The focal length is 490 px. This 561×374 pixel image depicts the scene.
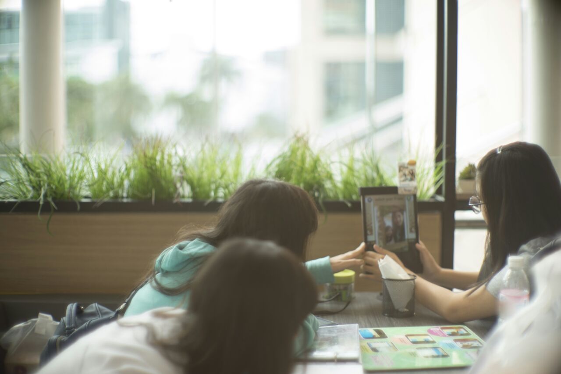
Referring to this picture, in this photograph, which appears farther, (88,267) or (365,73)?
(365,73)

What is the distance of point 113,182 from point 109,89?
541 cm

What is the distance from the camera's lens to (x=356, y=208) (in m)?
2.24

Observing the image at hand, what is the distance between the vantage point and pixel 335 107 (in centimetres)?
862

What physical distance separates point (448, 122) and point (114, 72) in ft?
19.6

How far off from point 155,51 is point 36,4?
13.2ft

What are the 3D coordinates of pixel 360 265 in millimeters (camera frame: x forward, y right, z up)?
(1824, 301, -293)

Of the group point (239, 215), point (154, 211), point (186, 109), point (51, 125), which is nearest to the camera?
point (239, 215)

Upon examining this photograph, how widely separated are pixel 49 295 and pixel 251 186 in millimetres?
1385

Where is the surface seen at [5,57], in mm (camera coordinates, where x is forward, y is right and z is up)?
(5801, -3281, 1545)

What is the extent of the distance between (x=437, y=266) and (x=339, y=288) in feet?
1.41

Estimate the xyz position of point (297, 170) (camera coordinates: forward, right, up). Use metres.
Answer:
(2.29, 0.08, 0.08)

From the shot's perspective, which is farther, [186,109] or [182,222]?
[186,109]

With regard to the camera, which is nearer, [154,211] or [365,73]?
[154,211]

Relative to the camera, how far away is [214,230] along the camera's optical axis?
1.41m

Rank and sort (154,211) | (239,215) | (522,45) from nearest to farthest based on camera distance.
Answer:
(239,215)
(154,211)
(522,45)

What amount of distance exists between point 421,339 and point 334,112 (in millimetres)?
7480

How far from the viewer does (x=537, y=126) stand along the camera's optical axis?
2.99 metres

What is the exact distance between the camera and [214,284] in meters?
0.79

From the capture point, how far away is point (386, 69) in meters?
8.12

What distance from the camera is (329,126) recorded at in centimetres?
852

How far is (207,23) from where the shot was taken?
6.24m

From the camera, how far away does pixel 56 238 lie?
7.48ft
